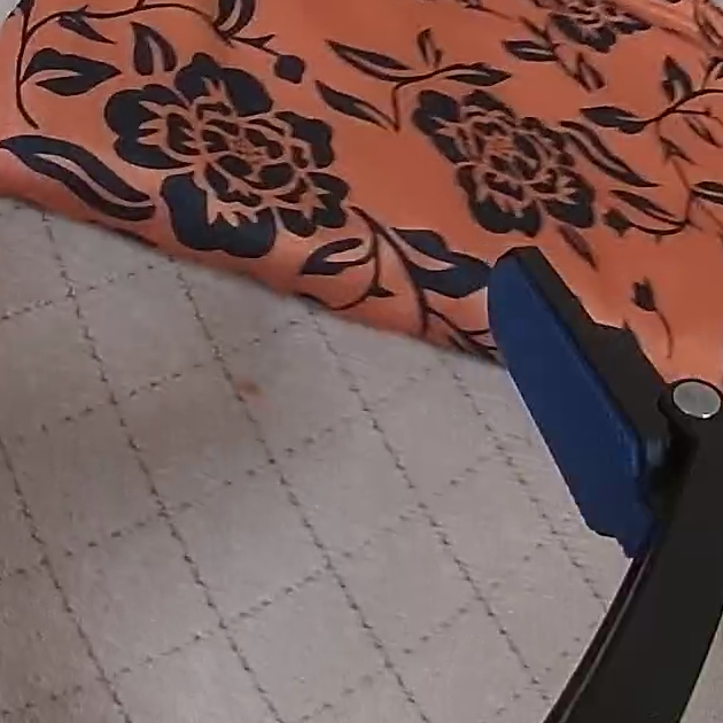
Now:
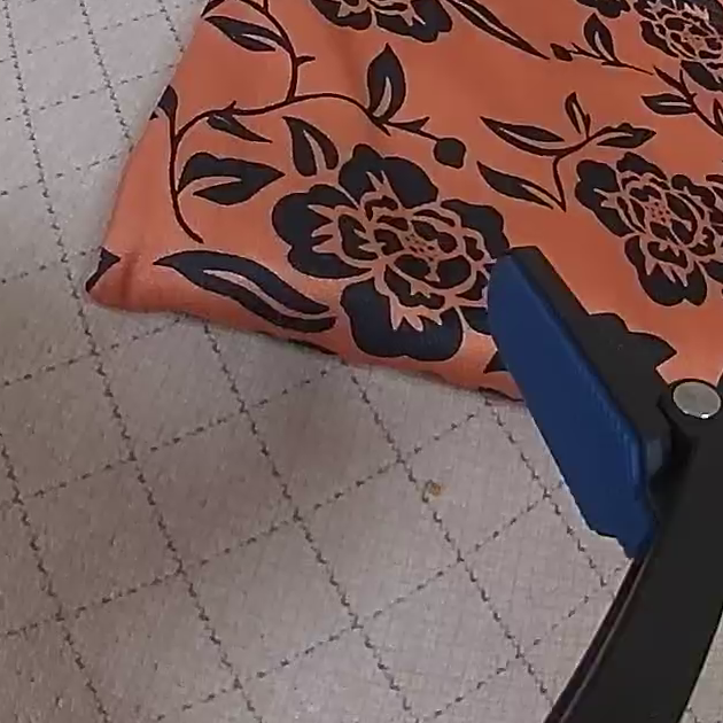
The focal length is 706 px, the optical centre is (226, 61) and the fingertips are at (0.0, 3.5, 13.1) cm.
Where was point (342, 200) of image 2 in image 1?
[174, 100]
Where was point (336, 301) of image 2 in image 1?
[157, 191]
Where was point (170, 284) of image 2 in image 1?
[5, 165]
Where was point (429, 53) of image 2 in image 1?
out of view
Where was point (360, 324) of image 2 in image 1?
[178, 215]
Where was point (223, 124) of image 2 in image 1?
[71, 24]
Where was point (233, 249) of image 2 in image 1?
[65, 136]
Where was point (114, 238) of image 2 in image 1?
out of view
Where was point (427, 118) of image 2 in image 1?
[272, 36]
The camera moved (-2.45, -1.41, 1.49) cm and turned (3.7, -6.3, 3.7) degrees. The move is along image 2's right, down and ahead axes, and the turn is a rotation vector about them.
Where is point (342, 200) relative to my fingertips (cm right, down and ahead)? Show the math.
Same point in image 1: (174, 100)
Lens distortion: small
With the camera's turn undone = (174, 100) rotated by (-3.7, 6.3, -3.7) degrees = (256, 147)
Disparity in x = 256 - 342 = -86 px
Pixels from centre = 256 - 226 = 30 px
Depth = (focal length * move right - pixels from centre * move ahead) / disparity = (706 * (-2.45) - 30 * 1.49) / (-86) = (-1729.7 - 44.7) / (-86) = -1774.4 / (-86) = 20.6 cm
Right of the camera = (x - centre x) * depth / focal length = (342 - 226) * 20.6 / 706 = 3.4 cm
Down from the camera = (y - centre y) * depth / focal length = (200 - 61) * 20.6 / 706 = 4.1 cm
Offset = (right, down, depth) - fingertips = (3.4, 4.1, 20.6) - (0.0, 3.5, 13.1) = (3.4, 0.6, 7.5) cm
Would closing now pinch that exact spot? no
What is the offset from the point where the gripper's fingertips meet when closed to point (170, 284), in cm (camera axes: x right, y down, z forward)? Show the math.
Same point in image 1: (5, 165)
Lens distortion: too large to triangulate
Depth by eye ≈ 18.8 cm
Right of the camera ≈ -1.6 cm
Down from the camera ≈ 6.1 cm
Offset = (right, down, depth) - fingertips = (-1.6, 6.1, 18.8) - (0.0, 3.5, 13.1) = (-1.6, 2.6, 5.7) cm
Would closing now pinch that exact spot? no
